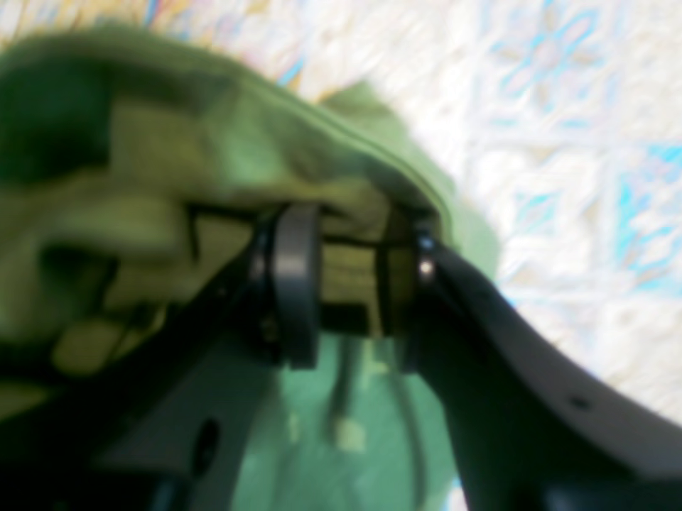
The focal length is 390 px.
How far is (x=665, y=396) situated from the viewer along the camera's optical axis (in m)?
0.210

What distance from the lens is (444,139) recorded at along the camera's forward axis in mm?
210

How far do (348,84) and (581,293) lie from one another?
0.560 ft

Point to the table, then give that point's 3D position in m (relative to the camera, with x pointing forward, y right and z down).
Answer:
(639,143), at (0.218, 0.170, -0.064)

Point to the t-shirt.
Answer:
(106,178)

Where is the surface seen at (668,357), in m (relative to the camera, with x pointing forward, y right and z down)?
(0.212, 0.183, 0.057)

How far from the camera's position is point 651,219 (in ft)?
0.707

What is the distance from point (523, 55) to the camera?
216 mm

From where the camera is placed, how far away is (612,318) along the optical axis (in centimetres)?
21.1

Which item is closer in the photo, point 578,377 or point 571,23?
point 578,377

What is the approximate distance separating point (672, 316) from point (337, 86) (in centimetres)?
22.6

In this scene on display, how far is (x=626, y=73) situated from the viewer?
0.219 meters

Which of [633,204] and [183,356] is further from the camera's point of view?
[633,204]

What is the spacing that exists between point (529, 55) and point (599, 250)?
11.7cm

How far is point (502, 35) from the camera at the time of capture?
0.710ft

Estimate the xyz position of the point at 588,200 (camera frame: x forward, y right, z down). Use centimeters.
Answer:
(21.4, 13.8, -3.1)

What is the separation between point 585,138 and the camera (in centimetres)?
21.6

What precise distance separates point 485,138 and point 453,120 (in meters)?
0.020
